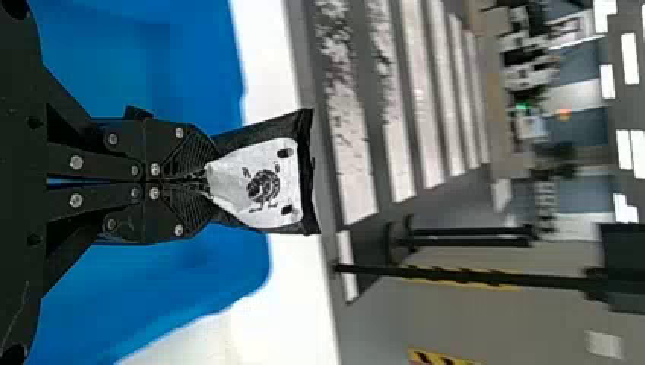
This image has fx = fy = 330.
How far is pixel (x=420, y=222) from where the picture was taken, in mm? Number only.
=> 2946
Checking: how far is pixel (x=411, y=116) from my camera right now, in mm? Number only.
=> 2986
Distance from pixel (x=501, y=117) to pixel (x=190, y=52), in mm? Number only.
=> 7017
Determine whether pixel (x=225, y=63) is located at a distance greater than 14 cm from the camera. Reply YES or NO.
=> YES
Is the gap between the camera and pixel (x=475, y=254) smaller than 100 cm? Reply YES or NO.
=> NO
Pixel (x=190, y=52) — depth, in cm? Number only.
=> 33.8
